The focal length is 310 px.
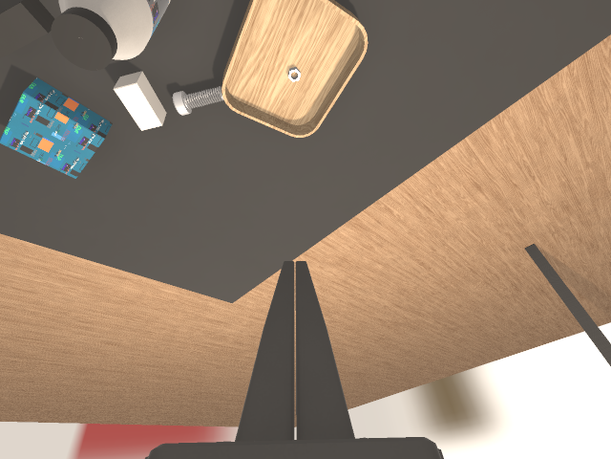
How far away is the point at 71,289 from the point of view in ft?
5.367

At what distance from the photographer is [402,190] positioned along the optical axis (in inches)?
54.85

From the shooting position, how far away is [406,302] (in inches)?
89.21

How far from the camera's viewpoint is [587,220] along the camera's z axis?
1757 millimetres

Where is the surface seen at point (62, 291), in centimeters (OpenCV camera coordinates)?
(-127.4, 32.3, 163.9)

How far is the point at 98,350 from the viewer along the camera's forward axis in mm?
2224

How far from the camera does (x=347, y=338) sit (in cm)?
264.4

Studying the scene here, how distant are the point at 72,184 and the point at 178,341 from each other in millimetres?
2132

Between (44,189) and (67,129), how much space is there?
15.1cm

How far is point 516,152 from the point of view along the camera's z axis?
1307 mm

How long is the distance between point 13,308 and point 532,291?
339.4cm

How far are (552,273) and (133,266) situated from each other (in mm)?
2064

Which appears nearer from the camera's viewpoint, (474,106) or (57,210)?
(474,106)

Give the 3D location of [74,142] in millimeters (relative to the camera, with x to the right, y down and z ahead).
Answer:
(-263, -98, 356)

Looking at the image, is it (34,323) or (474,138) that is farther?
(34,323)

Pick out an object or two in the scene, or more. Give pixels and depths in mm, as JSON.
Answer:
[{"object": "nut", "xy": [294, 77], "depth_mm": 360}, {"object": "bolt", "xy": [196, 99], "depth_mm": 352}, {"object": "tray", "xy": [287, 47], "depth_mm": 337}, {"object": "box", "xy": [54, 129], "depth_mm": 342}, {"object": "block", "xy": [140, 100], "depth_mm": 334}, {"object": "bottle", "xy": [105, 30], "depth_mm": 183}]

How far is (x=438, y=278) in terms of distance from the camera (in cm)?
205.4

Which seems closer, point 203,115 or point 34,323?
point 203,115
